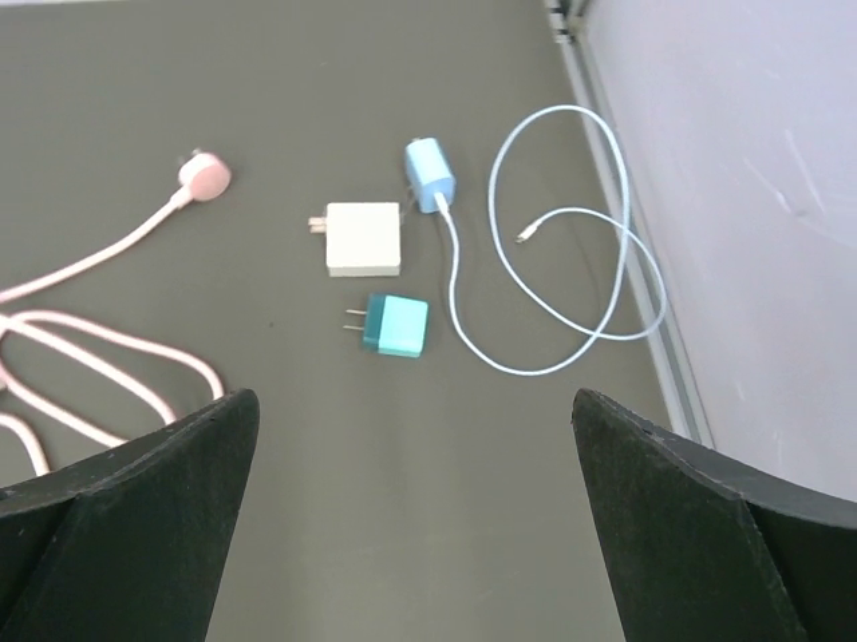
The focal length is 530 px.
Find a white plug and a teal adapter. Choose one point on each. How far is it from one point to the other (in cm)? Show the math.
White plug: pixel (362, 230), depth ≈ 40.9 cm
Teal adapter: pixel (397, 320), depth ≈ 38.7 cm
Offset in the image plane ≈ 7.6 cm
Depth offset = 40.9 - 38.7 = 2.2 cm
Total distance = √(offset in the image plane² + depth offset²) = √(7.6² + 2.2²) = 7.9 cm
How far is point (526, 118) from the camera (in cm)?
49.1
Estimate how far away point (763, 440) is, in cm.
38.1
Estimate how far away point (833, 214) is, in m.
0.302
